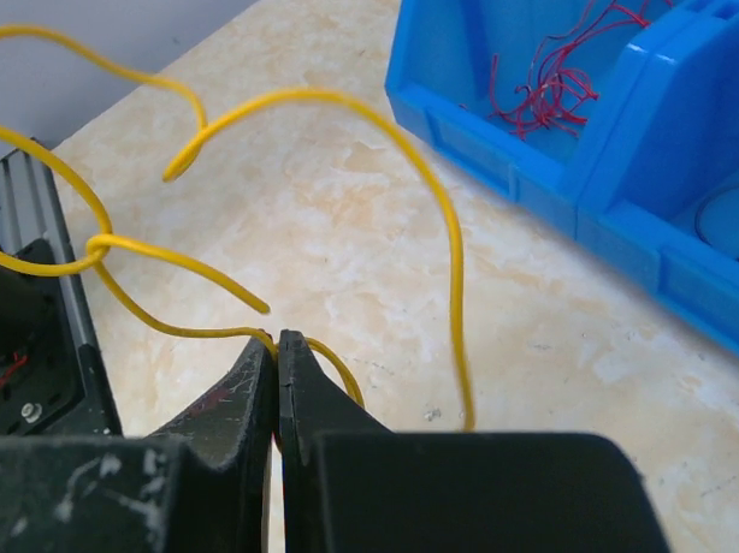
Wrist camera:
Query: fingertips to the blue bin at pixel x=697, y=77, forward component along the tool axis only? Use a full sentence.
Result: To be level with the blue bin, the gripper must still advance 10.3 cm.
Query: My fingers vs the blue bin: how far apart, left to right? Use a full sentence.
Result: The lateral offset of the blue bin from the gripper fingertips is 15.9 cm right.
